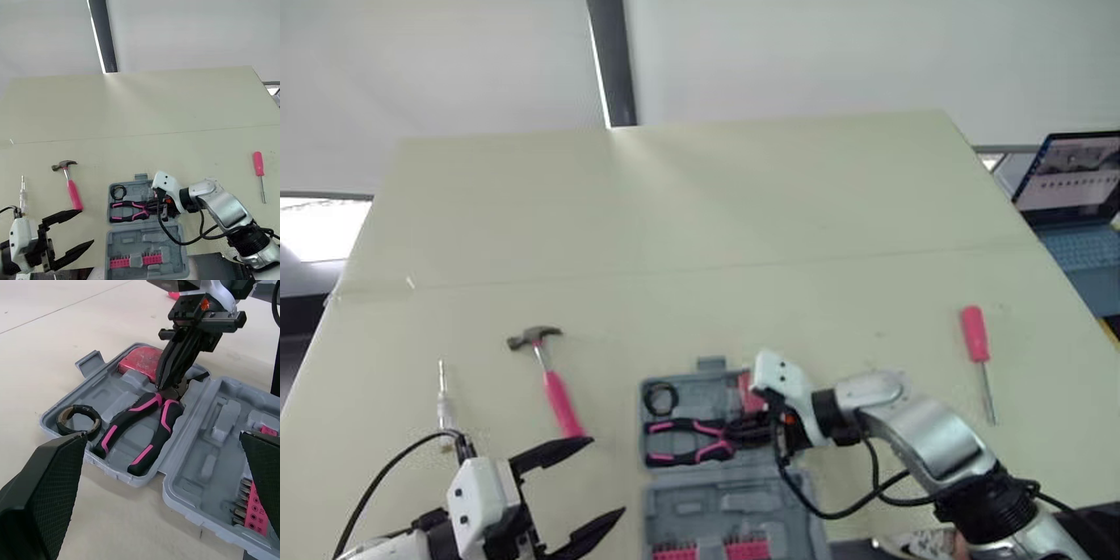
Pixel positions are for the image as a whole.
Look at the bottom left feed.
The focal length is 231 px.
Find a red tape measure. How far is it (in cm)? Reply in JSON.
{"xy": [141, 359], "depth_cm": 30.4}
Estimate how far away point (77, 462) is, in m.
0.089
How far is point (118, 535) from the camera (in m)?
0.172
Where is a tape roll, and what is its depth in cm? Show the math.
Location: (97, 420)
Endpoints: (57, 416), (100, 425)
Apparent size = √((100 − 57)² + (425 − 416)²) = 44 px
True size ≈ 4.3 cm
Depth = focal length × true size ÷ apparent size = 231 × 4.3 ÷ 44 = 22.6 cm
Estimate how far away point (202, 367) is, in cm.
30.9
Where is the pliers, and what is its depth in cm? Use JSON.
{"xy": [126, 418], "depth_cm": 23.2}
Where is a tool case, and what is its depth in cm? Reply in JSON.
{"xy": [194, 477], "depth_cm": 20.3}
